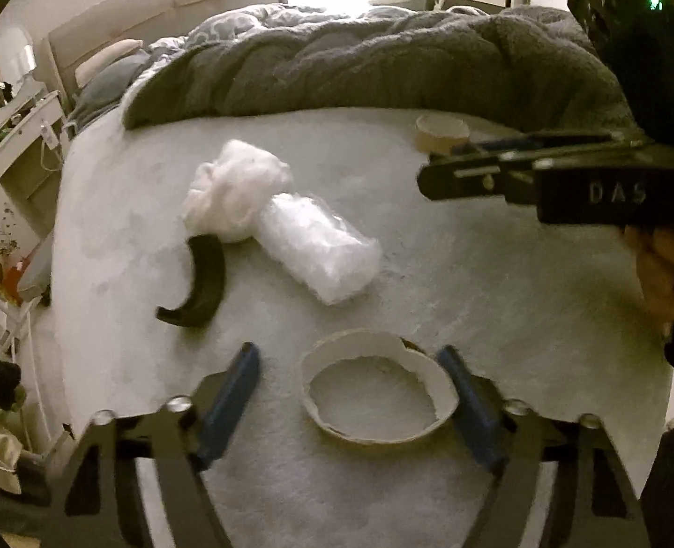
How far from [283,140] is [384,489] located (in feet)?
0.835

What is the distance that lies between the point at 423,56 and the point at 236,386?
11.27 inches

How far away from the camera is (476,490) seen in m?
0.076

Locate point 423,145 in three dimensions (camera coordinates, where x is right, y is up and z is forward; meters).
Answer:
(0.069, 0.103, 0.206)

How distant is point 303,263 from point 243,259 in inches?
1.86

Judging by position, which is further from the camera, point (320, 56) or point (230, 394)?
point (320, 56)

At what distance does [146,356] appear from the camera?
12.4cm

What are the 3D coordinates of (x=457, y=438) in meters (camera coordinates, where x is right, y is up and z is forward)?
(0.046, -0.063, 0.090)

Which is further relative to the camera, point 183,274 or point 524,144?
point 183,274

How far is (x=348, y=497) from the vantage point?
0.268 feet

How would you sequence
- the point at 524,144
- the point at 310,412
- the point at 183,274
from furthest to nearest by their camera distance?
the point at 183,274 → the point at 524,144 → the point at 310,412

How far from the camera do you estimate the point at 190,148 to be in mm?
256

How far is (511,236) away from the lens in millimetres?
145

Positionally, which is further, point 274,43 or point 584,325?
point 274,43

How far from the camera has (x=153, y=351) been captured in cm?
12.6

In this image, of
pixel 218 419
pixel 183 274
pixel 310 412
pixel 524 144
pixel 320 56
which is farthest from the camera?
pixel 320 56

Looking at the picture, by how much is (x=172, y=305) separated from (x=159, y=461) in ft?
0.356

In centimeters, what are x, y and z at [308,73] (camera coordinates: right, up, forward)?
(-3.1, 20.4, 24.1)

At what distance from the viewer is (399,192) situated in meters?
0.173

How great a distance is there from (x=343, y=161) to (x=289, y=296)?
0.116 meters

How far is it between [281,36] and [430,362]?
1.235ft

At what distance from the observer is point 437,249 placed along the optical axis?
14.4 cm

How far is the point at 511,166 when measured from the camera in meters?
0.085
